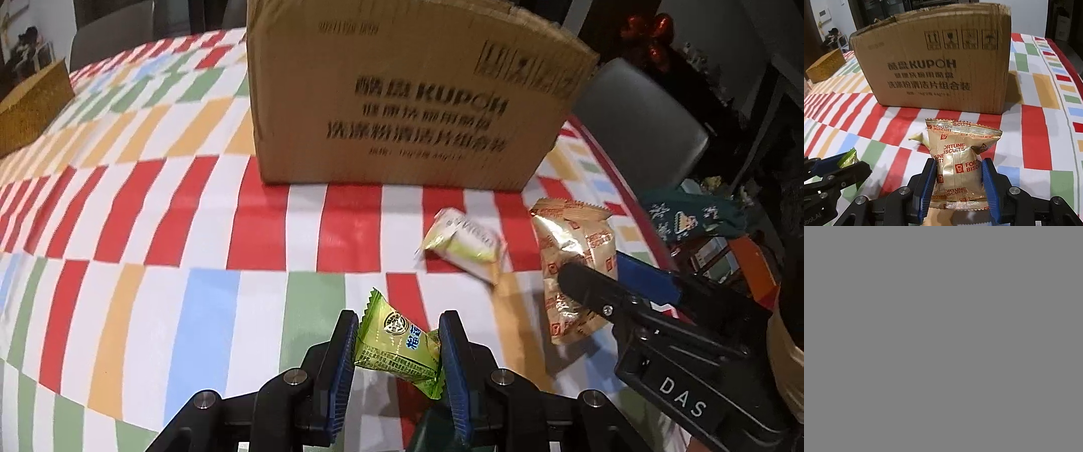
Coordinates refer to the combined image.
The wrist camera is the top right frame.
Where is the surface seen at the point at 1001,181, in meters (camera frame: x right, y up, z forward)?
(0.035, -0.043, 0.082)

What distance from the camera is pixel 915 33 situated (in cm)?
15.9

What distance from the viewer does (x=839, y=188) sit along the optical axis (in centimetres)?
9.8

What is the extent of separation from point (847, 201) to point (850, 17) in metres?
2.210

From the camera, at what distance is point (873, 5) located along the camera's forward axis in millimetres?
1382

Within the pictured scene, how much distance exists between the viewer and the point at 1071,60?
166.0cm

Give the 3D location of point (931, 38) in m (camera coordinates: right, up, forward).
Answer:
(-0.016, 0.086, 0.159)

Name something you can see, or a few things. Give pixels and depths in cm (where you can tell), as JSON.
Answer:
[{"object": "gold woven box", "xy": [825, 68]}, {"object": "chequered cloth", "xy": [1038, 139], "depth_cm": 18.0}]

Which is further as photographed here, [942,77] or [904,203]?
[942,77]

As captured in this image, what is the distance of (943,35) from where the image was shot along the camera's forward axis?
0.153 m

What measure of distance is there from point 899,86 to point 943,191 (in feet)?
0.579

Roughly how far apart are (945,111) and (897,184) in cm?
13.6

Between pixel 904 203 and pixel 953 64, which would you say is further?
pixel 953 64

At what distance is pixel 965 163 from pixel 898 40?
163 millimetres

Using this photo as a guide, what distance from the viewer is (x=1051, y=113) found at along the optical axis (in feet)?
0.674

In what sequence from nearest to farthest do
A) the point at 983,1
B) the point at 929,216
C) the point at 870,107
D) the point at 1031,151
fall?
the point at 929,216
the point at 1031,151
the point at 870,107
the point at 983,1

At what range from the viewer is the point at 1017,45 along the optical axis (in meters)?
0.409

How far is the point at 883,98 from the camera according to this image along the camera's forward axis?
26.9 cm
